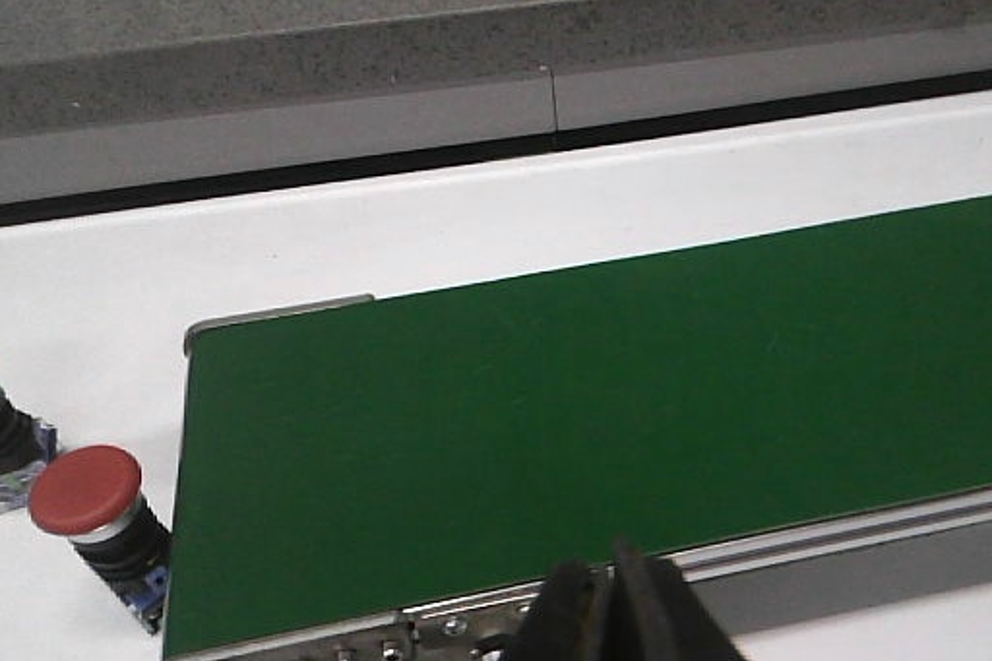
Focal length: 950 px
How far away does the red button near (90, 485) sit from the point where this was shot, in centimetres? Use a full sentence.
The camera is separated from the red button near (90, 485) by 34.2 centimetres.
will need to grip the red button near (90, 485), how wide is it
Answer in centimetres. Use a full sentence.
The real width of the red button near (90, 485) is roughly 3.8 centimetres.
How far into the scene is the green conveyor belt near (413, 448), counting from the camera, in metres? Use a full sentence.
The distance between the lens and the green conveyor belt near (413, 448) is 0.354 metres.
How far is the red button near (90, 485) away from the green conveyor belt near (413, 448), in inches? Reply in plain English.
Straight-line distance, the red button near (90, 485) to the green conveyor belt near (413, 448): 4.5 inches.
